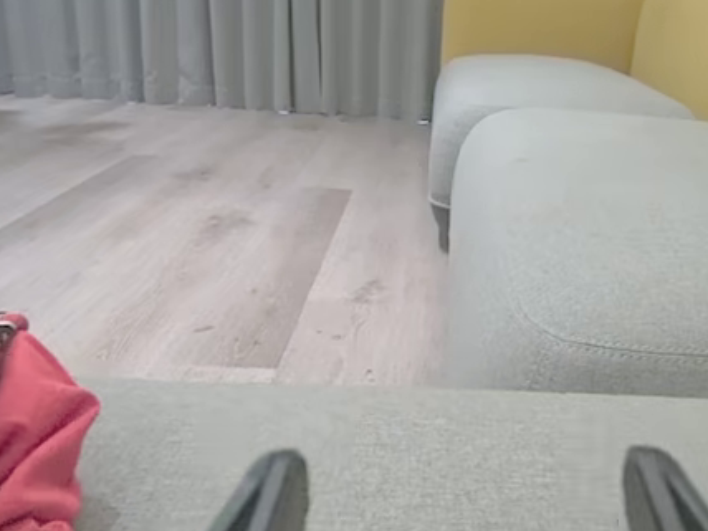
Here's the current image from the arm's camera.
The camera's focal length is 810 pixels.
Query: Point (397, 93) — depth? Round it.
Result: 364 cm
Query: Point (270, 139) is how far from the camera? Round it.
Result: 303 cm
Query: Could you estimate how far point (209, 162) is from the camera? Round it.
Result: 261 cm
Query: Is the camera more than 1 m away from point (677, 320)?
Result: nope
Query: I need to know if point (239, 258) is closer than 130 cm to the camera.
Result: nope
